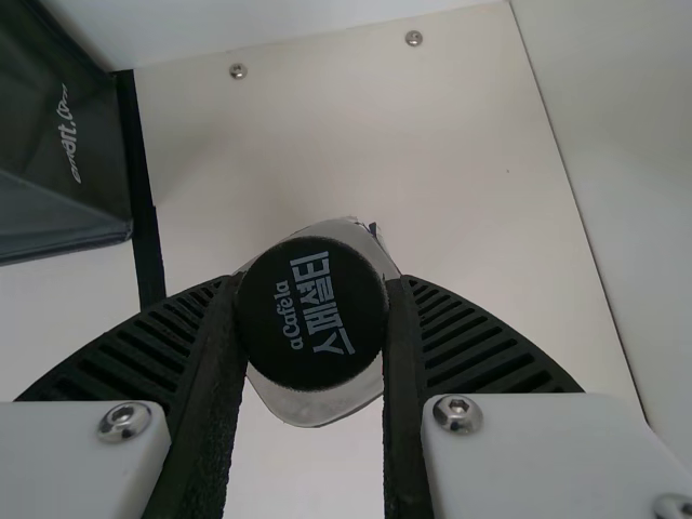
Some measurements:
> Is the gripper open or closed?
The gripper is partly open, with its fingers closed on an object between them.
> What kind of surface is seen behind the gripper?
A plain off-white panel with screws
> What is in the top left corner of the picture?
It is a dark green or grey item with white lettering, which looks like a bag or fabric bin.
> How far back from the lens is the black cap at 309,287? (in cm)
Relative to the camera, the black cap at 309,287 sits at a depth of 10.2 cm.
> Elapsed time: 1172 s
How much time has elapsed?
1172 s
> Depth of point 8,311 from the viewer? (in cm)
The range from the camera to point 8,311 is 29.2 cm.
